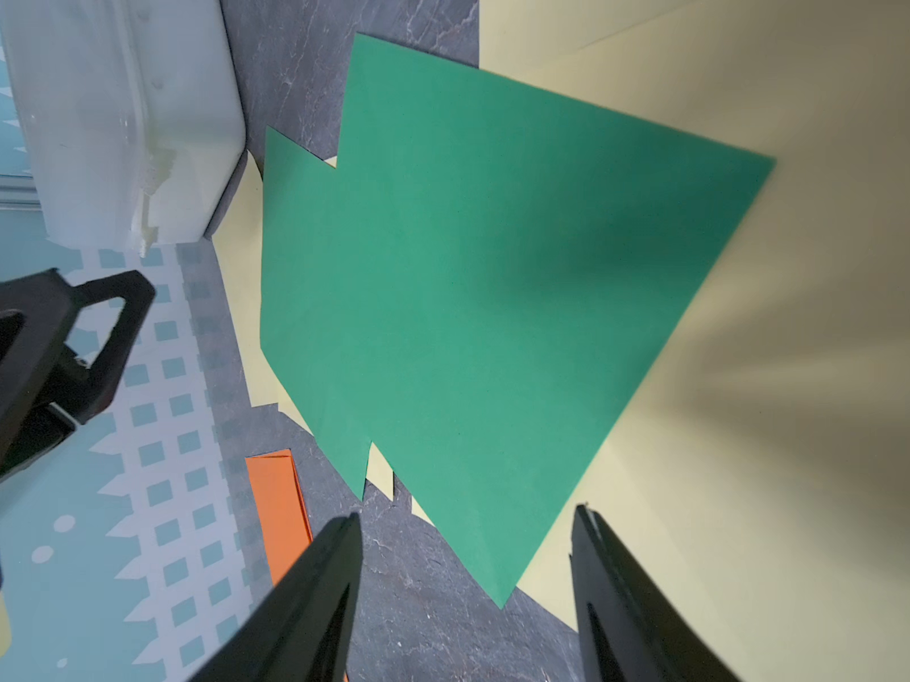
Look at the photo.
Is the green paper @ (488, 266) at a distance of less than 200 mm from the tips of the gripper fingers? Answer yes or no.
yes

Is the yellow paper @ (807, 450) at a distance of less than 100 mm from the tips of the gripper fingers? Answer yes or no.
yes

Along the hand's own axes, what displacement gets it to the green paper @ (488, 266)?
right 10 mm / up 41 mm / forward 85 mm

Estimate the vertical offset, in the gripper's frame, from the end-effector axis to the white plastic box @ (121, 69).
up 121 mm

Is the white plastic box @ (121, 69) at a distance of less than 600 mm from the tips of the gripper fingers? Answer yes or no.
yes

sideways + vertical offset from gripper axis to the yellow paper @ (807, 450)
right 82 mm / up 23 mm

